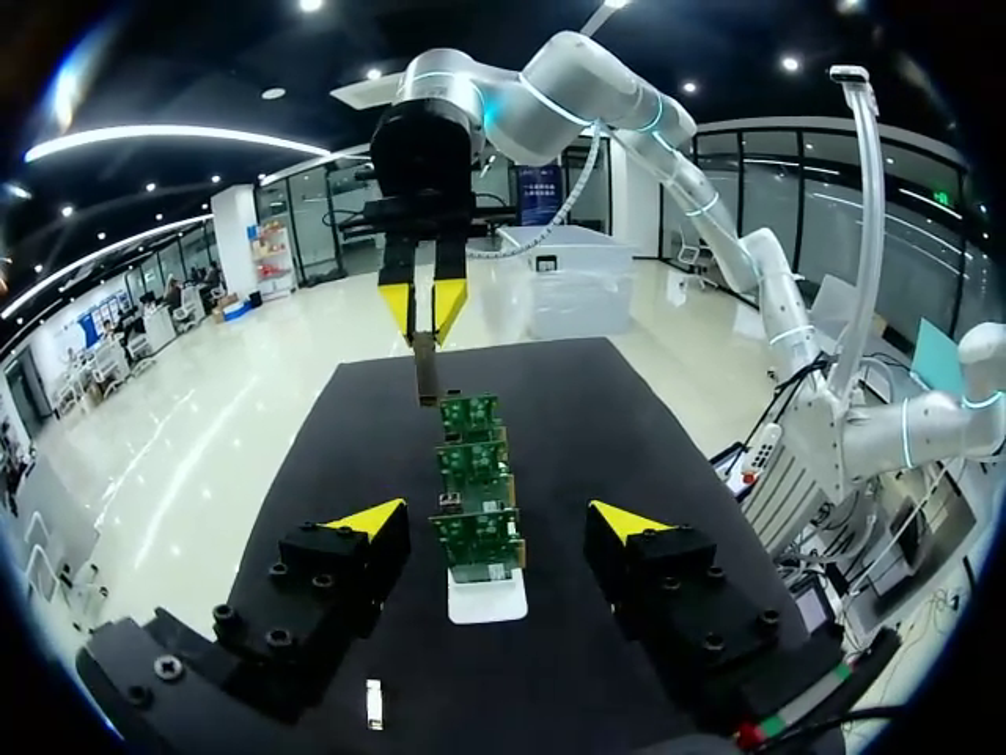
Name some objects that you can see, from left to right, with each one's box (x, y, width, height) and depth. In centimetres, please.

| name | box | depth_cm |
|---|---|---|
| green circuit board | [431, 393, 94, 189] | 22.7 |
| white plastic base | [446, 568, 82, 56] | 28.7 |
| blue banner | [517, 164, 46, 62] | 427.2 |
| white office chair | [676, 228, 39, 63] | 401.2 |

